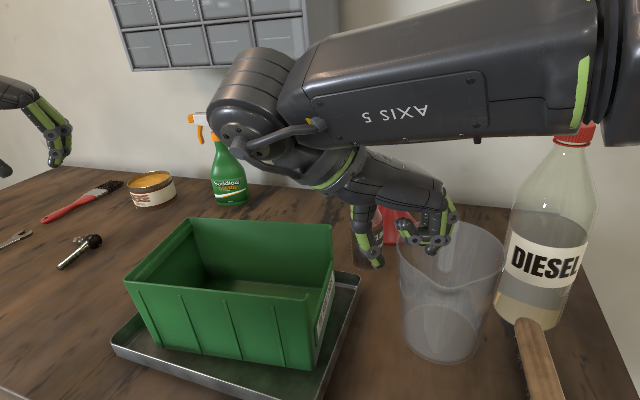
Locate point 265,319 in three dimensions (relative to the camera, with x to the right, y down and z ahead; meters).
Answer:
(-0.063, 0.137, 0.393)

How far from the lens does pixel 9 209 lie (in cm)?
92.2

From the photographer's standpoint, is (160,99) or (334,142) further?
(160,99)

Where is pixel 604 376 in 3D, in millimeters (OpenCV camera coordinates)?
(329, 204, 396)

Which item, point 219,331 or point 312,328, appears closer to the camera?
point 312,328

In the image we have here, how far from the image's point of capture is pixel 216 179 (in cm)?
79.9

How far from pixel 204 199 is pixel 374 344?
59.2 centimetres

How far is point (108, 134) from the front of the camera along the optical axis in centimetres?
105.4

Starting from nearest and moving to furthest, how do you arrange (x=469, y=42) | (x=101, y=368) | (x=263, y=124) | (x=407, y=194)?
1. (x=469, y=42)
2. (x=263, y=124)
3. (x=407, y=194)
4. (x=101, y=368)

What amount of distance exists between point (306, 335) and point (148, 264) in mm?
232

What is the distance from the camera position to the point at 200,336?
1.443 ft

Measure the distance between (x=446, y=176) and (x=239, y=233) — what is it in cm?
46.5

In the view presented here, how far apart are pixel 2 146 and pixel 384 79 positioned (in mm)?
1657

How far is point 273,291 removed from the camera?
0.552 m

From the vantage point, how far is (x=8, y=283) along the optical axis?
64.0cm

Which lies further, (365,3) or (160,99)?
(160,99)

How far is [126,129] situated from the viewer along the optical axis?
3.335ft

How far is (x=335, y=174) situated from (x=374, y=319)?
1.001 ft

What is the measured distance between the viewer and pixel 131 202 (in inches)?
35.38

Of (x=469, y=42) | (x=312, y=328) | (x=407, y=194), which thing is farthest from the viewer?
(x=312, y=328)

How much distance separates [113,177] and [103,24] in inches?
17.03

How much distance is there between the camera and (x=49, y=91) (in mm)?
1054

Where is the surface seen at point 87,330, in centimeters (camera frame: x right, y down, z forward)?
(-35.4, 19.9, 52.3)
